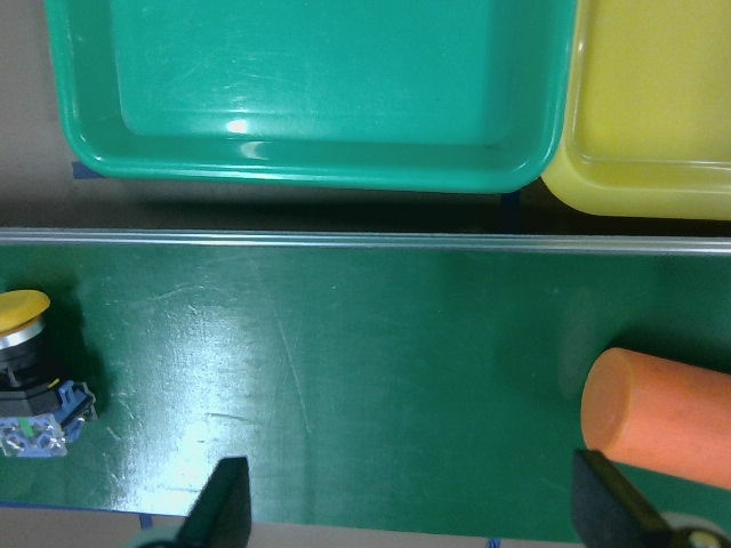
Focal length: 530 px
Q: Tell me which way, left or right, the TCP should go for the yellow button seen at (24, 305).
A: left
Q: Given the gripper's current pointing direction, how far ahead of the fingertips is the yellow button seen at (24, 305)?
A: 0.084 metres
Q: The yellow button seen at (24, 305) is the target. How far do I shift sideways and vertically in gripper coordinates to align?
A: 0.168 metres to the left, 0.034 metres up
